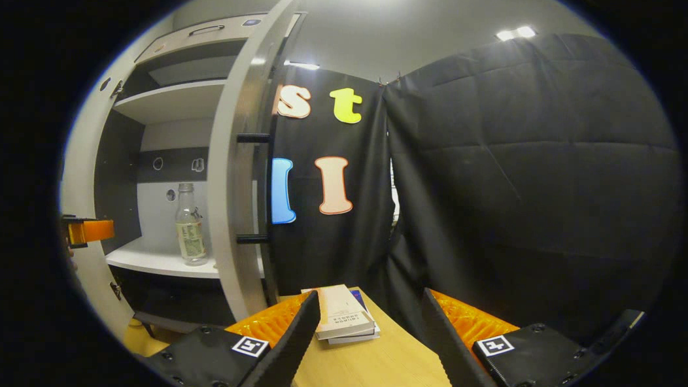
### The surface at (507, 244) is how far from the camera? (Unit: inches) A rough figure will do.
I'd estimate 20in.

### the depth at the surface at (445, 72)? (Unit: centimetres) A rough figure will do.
The camera is 71cm from the surface at (445, 72).

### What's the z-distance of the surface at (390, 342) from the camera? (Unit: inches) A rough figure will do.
I'd say 20in.

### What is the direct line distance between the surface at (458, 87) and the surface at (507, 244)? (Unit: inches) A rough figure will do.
About 28in, straight-line.

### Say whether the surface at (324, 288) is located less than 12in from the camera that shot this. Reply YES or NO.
NO

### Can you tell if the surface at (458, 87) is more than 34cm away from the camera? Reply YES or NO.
YES

